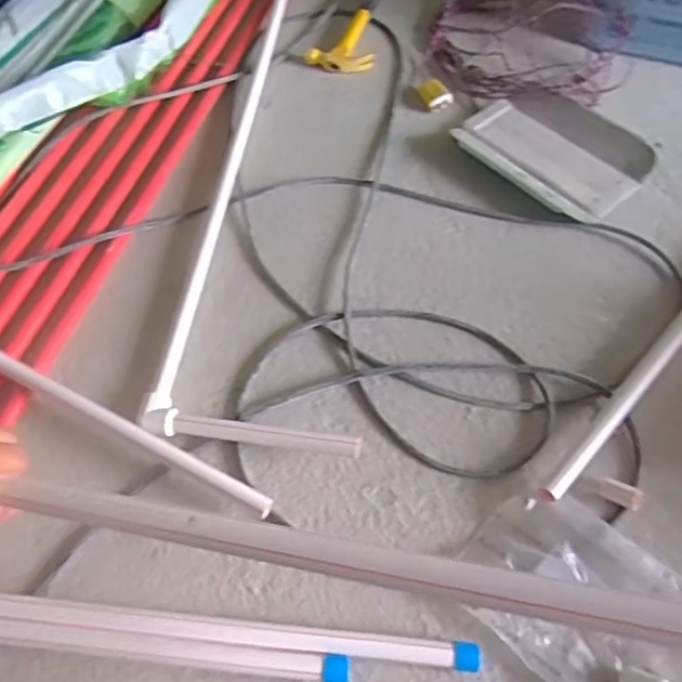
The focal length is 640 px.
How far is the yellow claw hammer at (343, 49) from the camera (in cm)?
105.1
